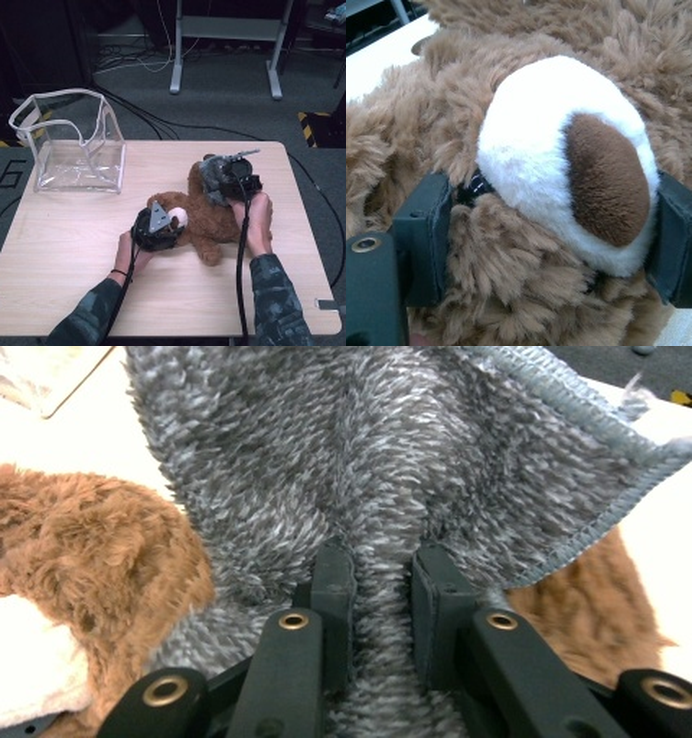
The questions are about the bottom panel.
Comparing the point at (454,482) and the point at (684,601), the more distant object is the point at (684,601).
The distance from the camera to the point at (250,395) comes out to 9.1 centimeters.
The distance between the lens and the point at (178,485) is 9.3 centimeters.
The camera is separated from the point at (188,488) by 9.4 centimeters.
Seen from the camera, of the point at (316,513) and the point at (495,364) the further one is the point at (316,513).
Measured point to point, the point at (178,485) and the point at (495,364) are 8.5 centimeters apart.
